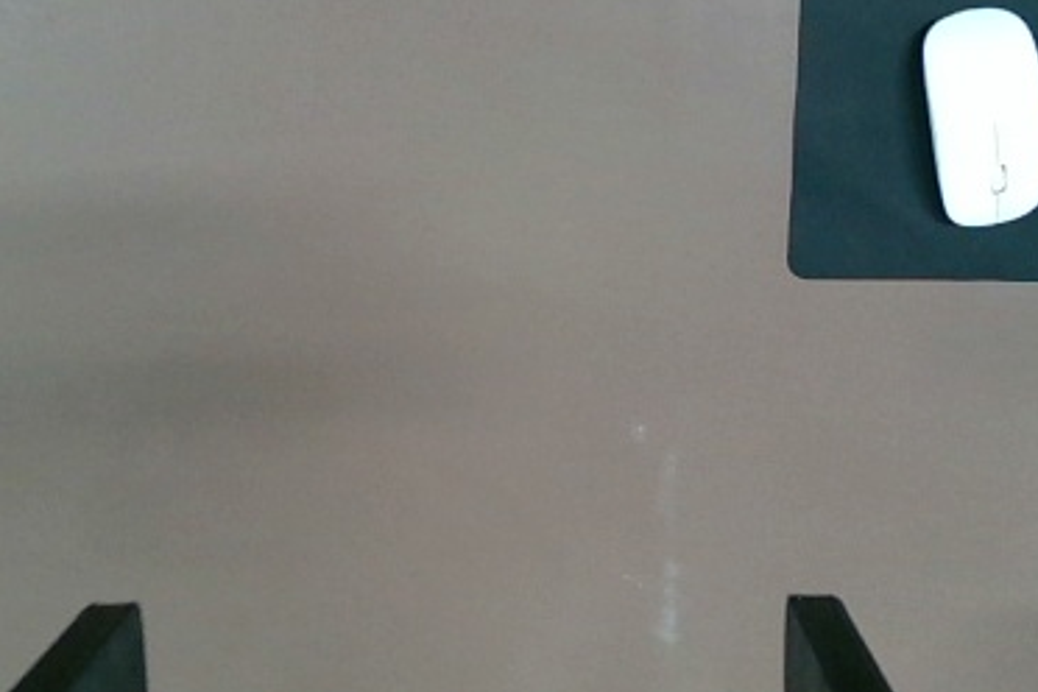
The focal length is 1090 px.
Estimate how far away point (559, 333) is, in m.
0.58
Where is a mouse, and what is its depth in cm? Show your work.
Pixel: (980, 51)
Opposite edges: (975, 10), (1003, 221)
Size in the image = √((1003 − 975)² + (221 − 10)²) = 213 px
Actual size ≈ 10.8 cm
Depth = focal length × actual size / size in the image = 1090 × 10.8 / 213 = 55.3 cm
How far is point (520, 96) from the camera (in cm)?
55.6
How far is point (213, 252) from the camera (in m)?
0.57
